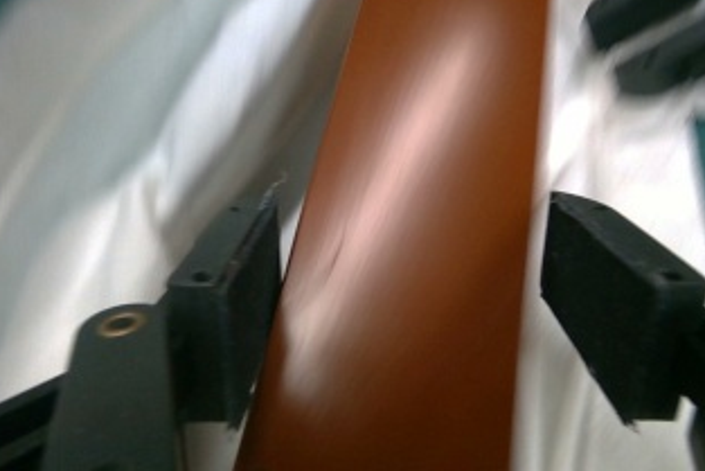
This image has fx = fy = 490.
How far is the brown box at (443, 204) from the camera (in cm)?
8.3
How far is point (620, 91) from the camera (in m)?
0.17
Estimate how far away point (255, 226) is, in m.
0.08
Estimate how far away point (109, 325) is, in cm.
6.4
